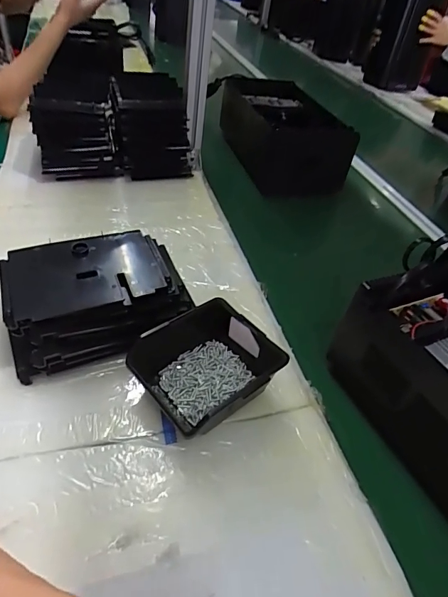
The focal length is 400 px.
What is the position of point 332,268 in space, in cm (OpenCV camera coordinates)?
(29.4, -8.2, 108.8)

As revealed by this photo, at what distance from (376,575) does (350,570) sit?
0.021 metres

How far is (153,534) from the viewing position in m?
0.344

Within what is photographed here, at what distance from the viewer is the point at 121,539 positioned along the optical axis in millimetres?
340

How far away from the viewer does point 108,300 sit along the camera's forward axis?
44.2 centimetres

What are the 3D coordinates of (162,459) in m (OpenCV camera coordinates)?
(-0.060, 0.157, 0.392)

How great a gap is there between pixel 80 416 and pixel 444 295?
0.448 meters

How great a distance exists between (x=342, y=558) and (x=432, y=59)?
190.5 centimetres

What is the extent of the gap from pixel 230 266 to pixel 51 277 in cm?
26.5

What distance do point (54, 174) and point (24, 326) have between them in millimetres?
438

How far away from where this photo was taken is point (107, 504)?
35.7 centimetres

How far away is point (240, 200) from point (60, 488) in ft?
2.325

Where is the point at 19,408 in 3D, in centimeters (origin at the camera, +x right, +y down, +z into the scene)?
(-21.3, 11.4, 41.8)

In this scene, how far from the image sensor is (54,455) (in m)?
0.386

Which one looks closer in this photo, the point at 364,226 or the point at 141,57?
the point at 364,226

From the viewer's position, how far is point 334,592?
326 mm

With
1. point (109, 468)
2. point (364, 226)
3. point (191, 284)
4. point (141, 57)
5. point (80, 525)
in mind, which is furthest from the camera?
point (141, 57)

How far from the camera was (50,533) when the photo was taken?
1.106ft

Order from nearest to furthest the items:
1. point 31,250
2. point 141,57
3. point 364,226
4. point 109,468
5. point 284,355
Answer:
point 109,468, point 284,355, point 31,250, point 364,226, point 141,57

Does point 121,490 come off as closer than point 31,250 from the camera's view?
Yes

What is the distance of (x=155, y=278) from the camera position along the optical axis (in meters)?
0.473

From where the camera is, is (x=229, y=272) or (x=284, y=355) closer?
(x=284, y=355)

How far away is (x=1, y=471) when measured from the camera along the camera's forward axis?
14.59 inches
